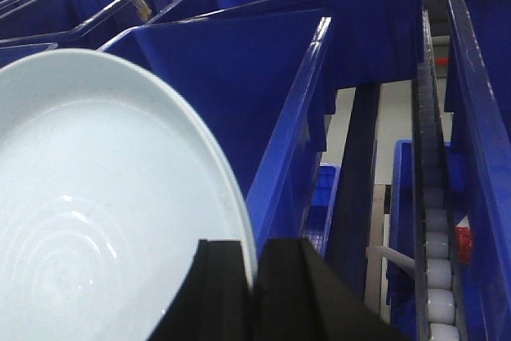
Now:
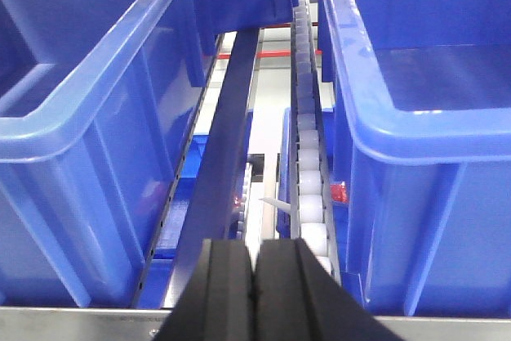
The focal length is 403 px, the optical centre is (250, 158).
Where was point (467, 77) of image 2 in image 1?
out of view
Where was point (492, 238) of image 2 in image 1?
out of view
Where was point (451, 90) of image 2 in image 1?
out of view
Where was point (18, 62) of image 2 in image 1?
hidden
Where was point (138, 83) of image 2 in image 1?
[285, 186]
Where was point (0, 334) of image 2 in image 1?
out of view
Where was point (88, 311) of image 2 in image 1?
out of view
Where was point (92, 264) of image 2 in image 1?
out of view
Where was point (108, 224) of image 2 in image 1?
hidden
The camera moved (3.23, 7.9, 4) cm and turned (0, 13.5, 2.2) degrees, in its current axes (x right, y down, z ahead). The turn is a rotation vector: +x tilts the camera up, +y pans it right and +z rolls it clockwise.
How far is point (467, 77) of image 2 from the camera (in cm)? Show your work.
Same point in image 1: out of view, so can't triangulate
Depth ≈ 51.6 cm
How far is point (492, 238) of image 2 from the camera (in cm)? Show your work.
Same point in image 1: out of view, so can't triangulate
Depth ≈ 21.5 cm
